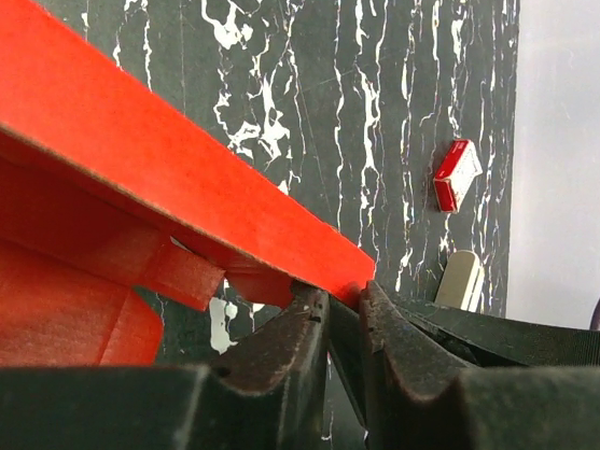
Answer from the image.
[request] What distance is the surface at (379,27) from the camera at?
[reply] Around 32.6 cm.
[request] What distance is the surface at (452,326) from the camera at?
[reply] Around 17.1 cm.
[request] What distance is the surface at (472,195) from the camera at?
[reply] Around 49.9 cm.
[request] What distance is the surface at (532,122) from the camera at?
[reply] Around 64.5 cm.
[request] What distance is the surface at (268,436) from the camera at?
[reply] Around 5.0 cm.
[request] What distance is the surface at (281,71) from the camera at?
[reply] Around 24.7 cm.
